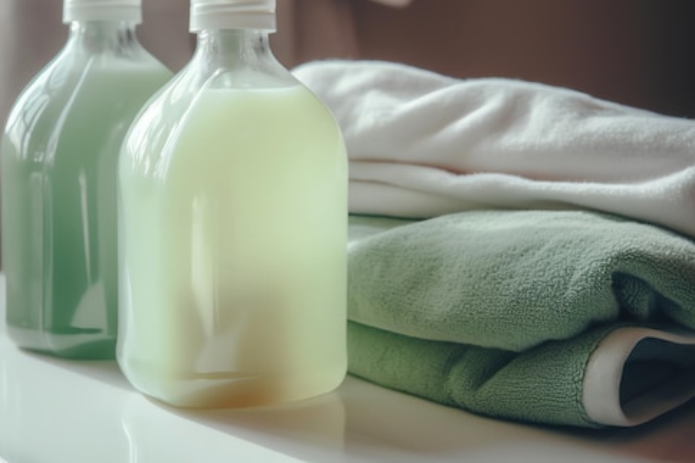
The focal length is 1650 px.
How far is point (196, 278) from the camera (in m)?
0.700
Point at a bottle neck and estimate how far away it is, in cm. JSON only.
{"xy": [234, 48], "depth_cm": 72.9}
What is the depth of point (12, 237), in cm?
81.5
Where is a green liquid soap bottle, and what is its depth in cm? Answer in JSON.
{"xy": [234, 217], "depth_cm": 69.5}
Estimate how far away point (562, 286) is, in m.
0.680
